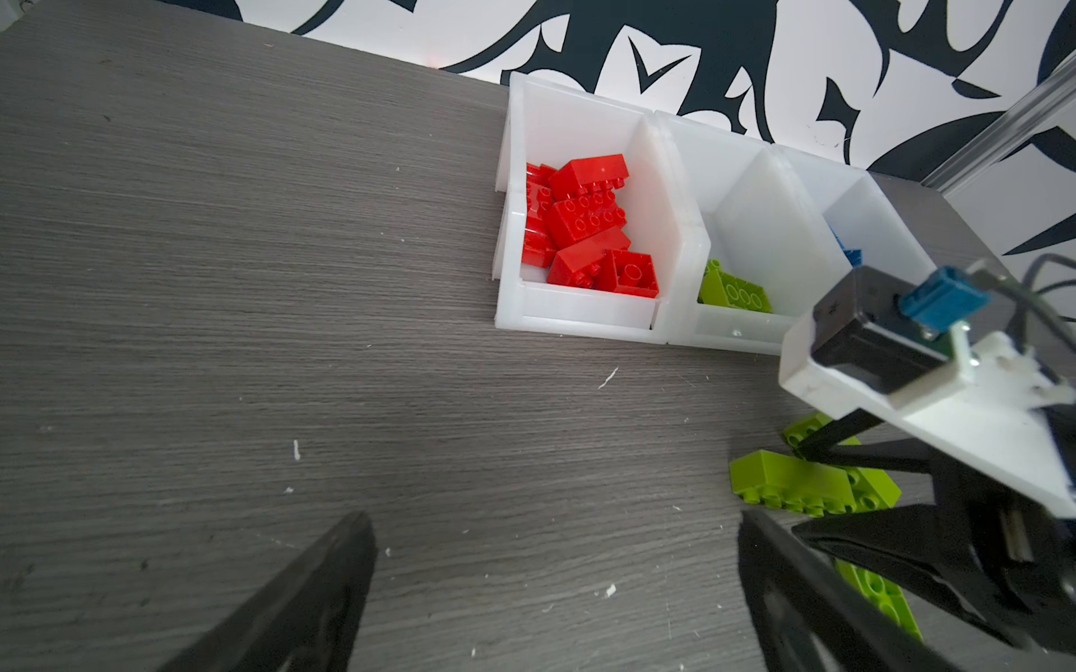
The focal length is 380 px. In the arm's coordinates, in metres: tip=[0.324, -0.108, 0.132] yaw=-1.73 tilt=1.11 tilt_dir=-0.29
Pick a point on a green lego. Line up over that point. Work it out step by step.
Green lego: at (734, 292)
Spot straight below the gripper: (483, 576)
Error right in the picture ~ 0.173 m
Error up in the picture ~ 0.176 m
Picture right, in the arm's axes = (cos(yaw), sin(yaw)) = (cos(-1.73), sin(-1.73)) = (-0.159, -0.987)
Picture up, in the arm's axes = (-sin(yaw), cos(yaw)) = (0.987, -0.159)
Move = error right * picture right + error up * picture up = 0.173 * (-0.159, -0.987) + 0.176 * (0.987, -0.159) = (0.146, -0.199) m
New position = tip + move = (0.324, -0.108) + (0.146, -0.199) = (0.470, -0.307) m
Length of the move = sqrt(0.146**2 + (-0.199)**2) = 0.247 m
Lined up to begin with (within 0.02 m)? 0.247 >= 0.02, so no
